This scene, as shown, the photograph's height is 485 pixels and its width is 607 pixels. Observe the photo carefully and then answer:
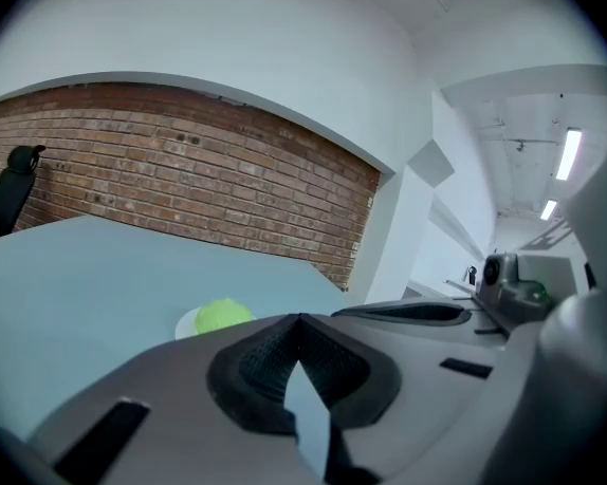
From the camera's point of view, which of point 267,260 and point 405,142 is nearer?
point 267,260

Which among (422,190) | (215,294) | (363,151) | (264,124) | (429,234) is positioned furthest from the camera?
(429,234)

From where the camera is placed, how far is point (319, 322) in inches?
3.73

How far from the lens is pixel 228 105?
1.782 ft

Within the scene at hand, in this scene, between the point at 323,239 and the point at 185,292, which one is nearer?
the point at 185,292

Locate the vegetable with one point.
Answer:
[222, 316]

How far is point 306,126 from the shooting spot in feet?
2.124

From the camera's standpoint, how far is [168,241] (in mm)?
517

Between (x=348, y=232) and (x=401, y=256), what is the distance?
0.373 metres

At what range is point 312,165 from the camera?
77.1 cm

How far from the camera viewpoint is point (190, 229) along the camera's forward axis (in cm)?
62.0

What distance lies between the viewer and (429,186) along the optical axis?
2.938 feet

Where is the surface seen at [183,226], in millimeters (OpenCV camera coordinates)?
(-531, -69, 603)

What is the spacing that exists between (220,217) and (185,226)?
165 mm

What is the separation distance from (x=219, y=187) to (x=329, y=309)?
0.652 metres

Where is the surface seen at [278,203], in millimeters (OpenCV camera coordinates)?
(-120, -190, 753)

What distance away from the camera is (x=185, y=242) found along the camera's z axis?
22.37 inches

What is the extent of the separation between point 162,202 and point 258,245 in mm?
488
